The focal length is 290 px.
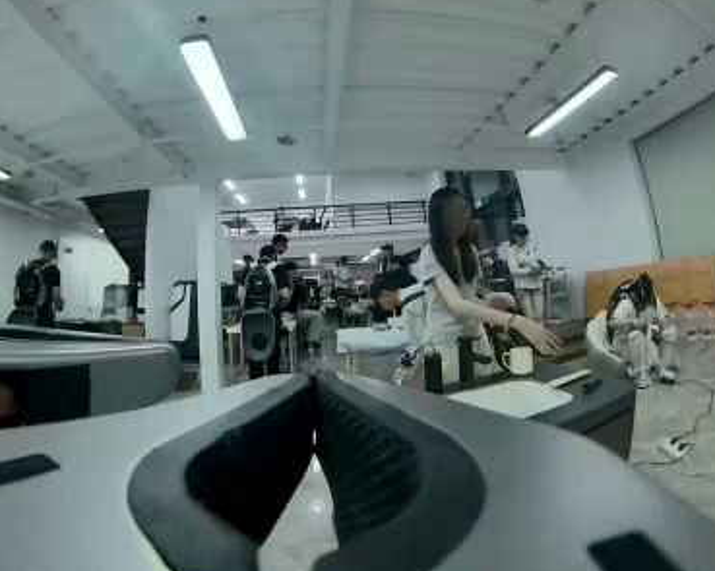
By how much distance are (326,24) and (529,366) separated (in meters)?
2.365

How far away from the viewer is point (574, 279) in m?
4.540

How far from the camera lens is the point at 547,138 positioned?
377.0 centimetres

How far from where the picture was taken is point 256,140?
10.017 feet

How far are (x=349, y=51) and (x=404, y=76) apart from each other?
2.065 ft

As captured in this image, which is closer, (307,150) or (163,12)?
(163,12)

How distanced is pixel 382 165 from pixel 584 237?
11.565ft

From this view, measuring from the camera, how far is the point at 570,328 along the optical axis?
13.511 feet

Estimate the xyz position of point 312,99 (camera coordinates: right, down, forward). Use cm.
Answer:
(-39.6, -179.7, 245.6)

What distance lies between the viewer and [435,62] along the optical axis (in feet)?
6.892

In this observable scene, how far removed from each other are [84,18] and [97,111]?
1.222 metres

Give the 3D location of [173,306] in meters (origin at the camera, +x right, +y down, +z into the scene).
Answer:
(-2.595, 0.387, 3.727)

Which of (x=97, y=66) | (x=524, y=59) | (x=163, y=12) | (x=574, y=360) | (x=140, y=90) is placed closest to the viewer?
(x=163, y=12)

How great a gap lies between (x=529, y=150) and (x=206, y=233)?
5045mm

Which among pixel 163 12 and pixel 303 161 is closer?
pixel 163 12

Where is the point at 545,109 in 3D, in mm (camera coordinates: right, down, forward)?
(2357, -1994, 2900)

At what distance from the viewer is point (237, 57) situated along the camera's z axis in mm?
1709

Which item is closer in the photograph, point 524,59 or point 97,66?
point 97,66

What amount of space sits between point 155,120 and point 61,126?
115.8 centimetres

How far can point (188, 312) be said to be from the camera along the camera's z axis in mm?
3729

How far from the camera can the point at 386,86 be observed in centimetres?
238.2

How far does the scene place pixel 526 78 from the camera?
2347 mm

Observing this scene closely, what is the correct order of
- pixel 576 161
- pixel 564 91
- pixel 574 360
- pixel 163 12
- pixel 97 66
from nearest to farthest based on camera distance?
pixel 163 12, pixel 97 66, pixel 564 91, pixel 574 360, pixel 576 161
